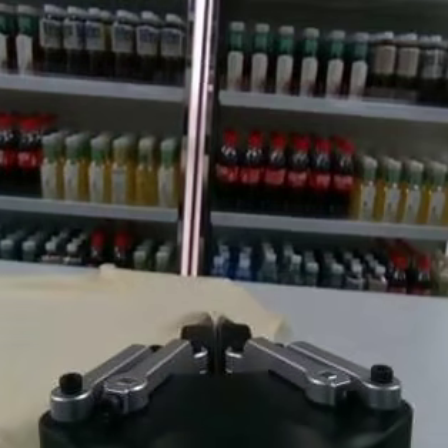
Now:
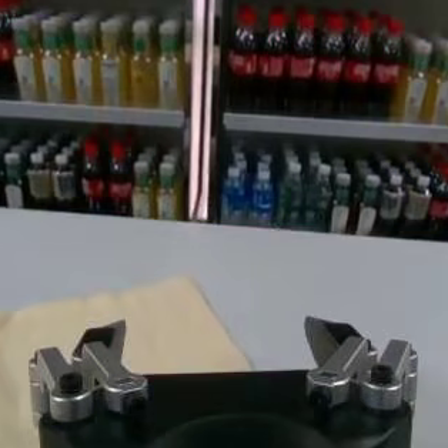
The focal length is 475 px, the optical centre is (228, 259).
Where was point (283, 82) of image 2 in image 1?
[259, 188]
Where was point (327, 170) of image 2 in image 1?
[298, 260]
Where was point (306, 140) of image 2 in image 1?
[280, 235]
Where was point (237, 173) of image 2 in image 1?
[221, 261]
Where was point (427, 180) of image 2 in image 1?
[383, 269]
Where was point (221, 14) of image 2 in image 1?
[210, 135]
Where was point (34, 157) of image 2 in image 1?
[49, 245]
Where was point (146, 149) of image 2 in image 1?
[144, 240]
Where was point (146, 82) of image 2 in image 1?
[148, 186]
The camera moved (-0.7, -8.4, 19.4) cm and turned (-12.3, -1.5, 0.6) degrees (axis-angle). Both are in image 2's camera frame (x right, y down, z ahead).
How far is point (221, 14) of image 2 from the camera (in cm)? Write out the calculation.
Match in image 1: (210, 135)
Lens distortion: small
With the camera's turn undone = (210, 135) rotated by (12.3, 1.5, -0.6) degrees = (220, 18)
Parallax in y = 18 - 14 = 4 px, too small to triangulate
Depth ≈ 106.7 cm
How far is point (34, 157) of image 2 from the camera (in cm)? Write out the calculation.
Match in image 1: (49, 245)
Lens distortion: small
With the camera's turn undone = (49, 245) rotated by (12.3, 1.5, -0.6) degrees = (57, 143)
Parallax in x = 57 - 34 = 23 px
Pixels from centre = 57 - 228 = -171 px
Depth = (focal length * move right - pixels from centre * move ahead) / parallax = (475 * (-0.7) - (-171) * 19.4) / 23 = (-332.5 - (-3317.4)) / 23 = 2984.9 / 23 = 129.8 cm
